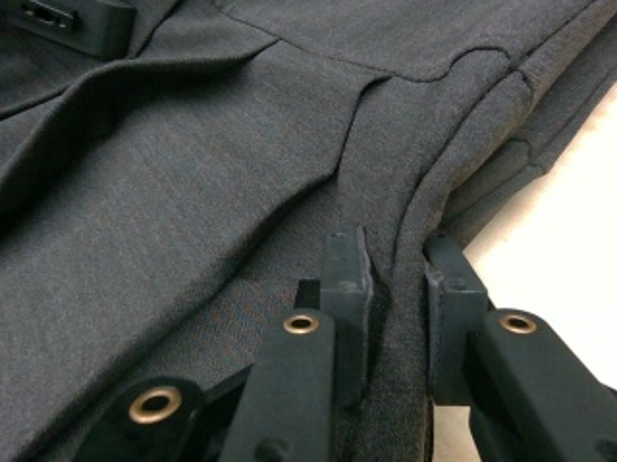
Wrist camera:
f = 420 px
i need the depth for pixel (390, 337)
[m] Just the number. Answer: 0.083
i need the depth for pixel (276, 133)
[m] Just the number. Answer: 0.149
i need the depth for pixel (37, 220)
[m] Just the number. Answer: 0.171
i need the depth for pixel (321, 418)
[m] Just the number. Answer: 0.052
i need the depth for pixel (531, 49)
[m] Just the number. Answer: 0.098
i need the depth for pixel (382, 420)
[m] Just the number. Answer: 0.078
